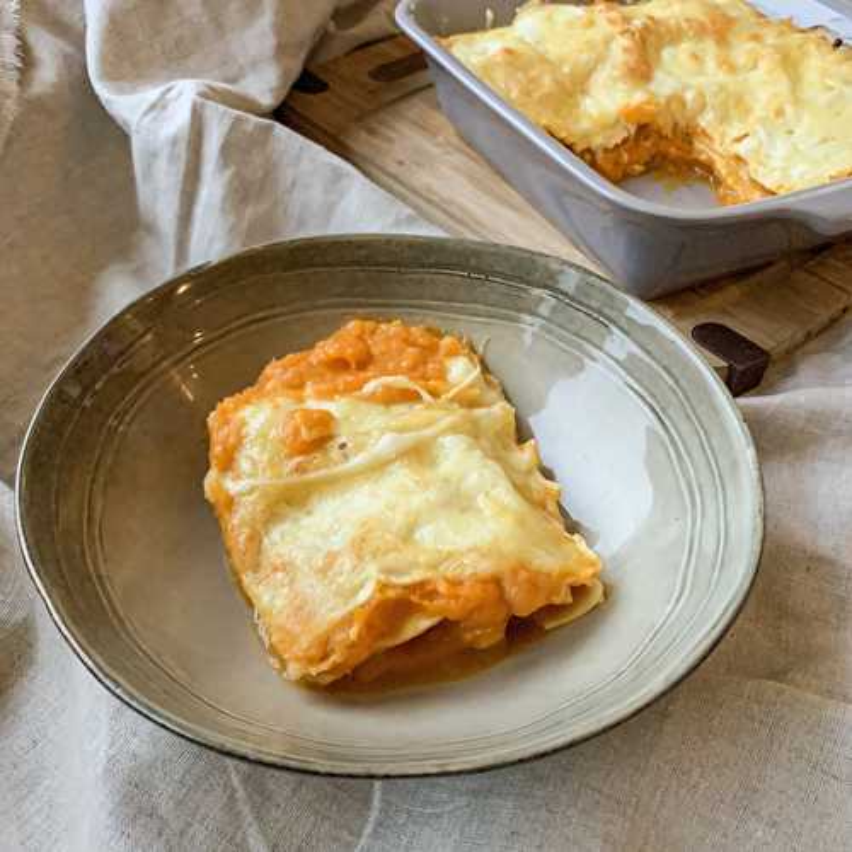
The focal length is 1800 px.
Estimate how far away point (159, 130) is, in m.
0.760
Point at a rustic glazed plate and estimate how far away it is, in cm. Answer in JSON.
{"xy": [559, 385], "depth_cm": 64.2}
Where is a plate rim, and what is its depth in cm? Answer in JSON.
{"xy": [367, 765], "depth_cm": 50.7}
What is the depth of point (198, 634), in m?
0.575
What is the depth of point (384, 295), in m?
0.661
